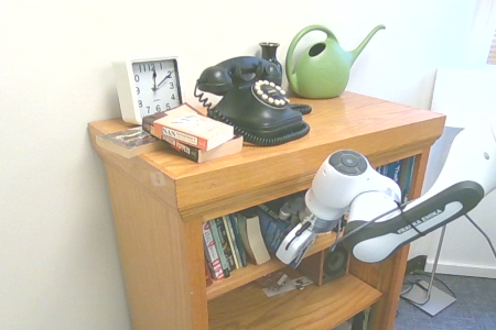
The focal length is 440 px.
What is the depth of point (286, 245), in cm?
90.8
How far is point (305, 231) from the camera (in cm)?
91.1
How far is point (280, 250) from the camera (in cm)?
92.5
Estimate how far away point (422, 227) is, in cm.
73.6
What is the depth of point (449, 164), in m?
0.701
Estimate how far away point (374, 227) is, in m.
0.764
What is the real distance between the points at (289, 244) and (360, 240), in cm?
16.7
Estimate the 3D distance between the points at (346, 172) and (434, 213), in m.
0.171
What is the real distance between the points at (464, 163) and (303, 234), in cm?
34.6
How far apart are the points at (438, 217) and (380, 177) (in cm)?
15.5
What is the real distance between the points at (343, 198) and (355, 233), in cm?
8.0
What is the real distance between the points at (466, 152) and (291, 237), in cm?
36.9
